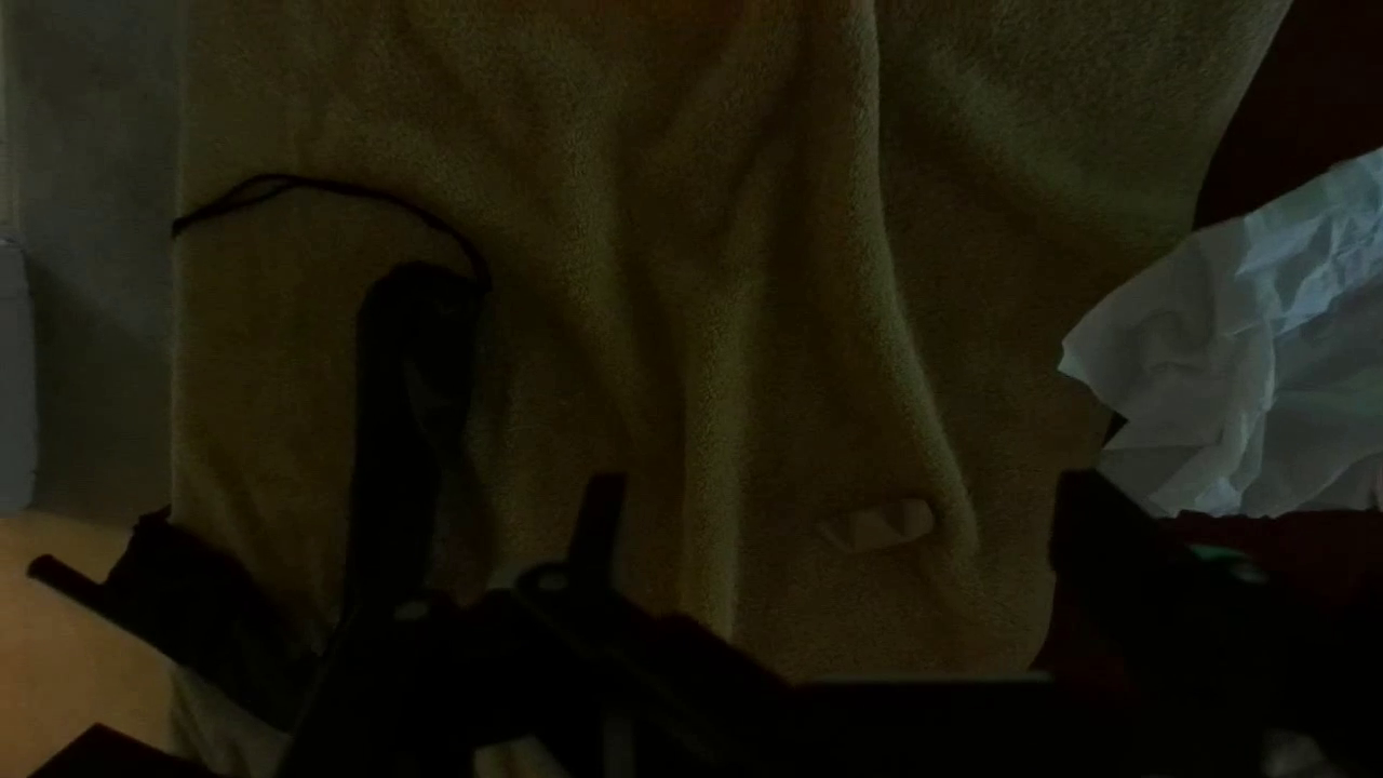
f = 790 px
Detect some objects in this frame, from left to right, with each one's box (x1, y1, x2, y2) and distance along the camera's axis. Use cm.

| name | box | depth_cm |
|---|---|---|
| yellow towel | [174, 0, 1287, 679] | 43.4 |
| white crumpled paper | [1059, 149, 1383, 517] | 40.2 |

